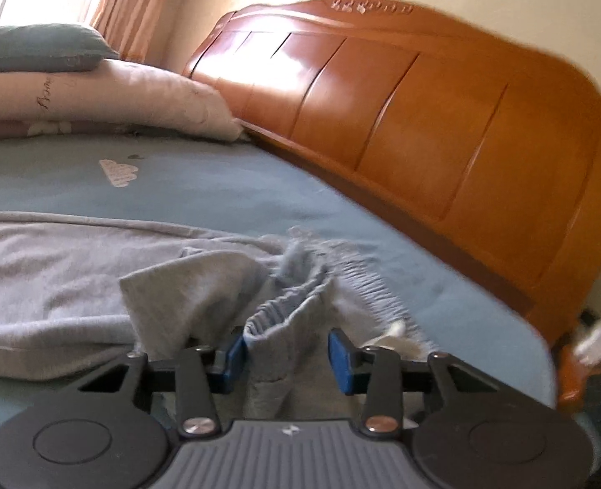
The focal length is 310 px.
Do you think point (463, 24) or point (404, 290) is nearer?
point (404, 290)

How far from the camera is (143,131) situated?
70.4 centimetres

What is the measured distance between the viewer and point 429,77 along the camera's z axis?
647mm

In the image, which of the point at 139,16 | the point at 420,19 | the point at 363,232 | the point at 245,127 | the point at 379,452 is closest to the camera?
the point at 379,452

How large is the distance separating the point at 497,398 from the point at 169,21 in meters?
2.509

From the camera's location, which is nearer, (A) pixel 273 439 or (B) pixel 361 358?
(A) pixel 273 439

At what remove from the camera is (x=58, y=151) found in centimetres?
45.3

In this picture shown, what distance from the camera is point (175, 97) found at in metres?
0.718

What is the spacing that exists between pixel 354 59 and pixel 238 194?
571 mm

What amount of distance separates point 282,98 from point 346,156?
33.2 cm

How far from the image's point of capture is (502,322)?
452mm

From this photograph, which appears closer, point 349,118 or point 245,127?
point 349,118

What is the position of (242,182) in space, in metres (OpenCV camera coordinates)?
(-0.115, -0.124, 0.604)

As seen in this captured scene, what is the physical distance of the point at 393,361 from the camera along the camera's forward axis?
90 mm

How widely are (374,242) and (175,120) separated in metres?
0.600

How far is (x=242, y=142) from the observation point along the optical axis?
0.937 m

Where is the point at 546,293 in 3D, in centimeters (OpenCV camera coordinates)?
(49.9, 9.1, 47.3)

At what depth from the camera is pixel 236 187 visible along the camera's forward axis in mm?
573

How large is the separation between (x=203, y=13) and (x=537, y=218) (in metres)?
2.054

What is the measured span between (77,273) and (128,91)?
603 mm

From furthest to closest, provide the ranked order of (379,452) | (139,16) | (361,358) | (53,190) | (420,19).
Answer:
(139,16), (420,19), (53,190), (361,358), (379,452)

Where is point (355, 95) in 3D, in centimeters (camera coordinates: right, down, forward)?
(15.1, -40.1, 75.8)

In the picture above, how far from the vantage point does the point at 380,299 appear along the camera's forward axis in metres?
0.328
